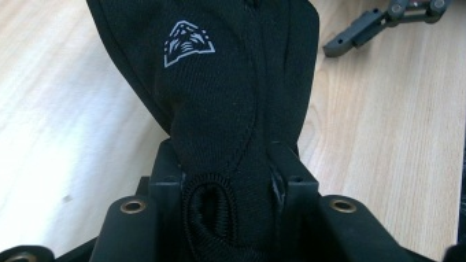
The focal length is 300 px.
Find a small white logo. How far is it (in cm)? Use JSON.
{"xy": [187, 43], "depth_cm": 9.9}
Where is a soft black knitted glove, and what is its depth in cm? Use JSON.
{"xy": [214, 58], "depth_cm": 9.8}
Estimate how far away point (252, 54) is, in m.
0.102
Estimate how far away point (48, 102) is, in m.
0.188
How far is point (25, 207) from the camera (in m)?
0.165
